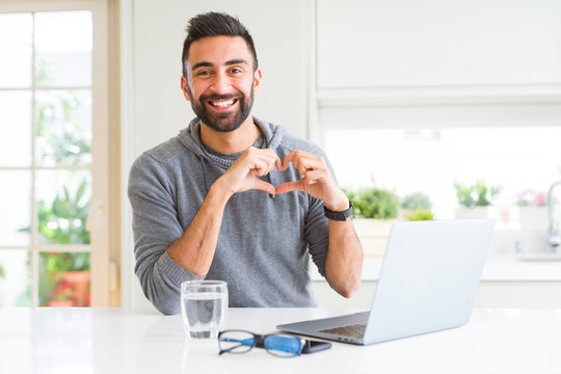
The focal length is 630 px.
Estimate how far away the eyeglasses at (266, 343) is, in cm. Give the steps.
Edge pixels: (217, 340), (304, 344)
Physical size ≈ 14.3 cm
Size in pixels = √((304 − 217)² + (344 − 340)²) = 87 px
Distance from the camera = focal length × physical size / size in pixels = 630 × 14.3 / 87 = 103.6 cm
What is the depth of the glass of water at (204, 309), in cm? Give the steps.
Edge pixels: (204, 280), (204, 338)
Physical size ≈ 10.7 cm
Size in pixels = 338 − 280 = 58 px
Distance from the camera = focal length × physical size / size in pixels = 630 × 10.7 / 58 = 116.2 cm
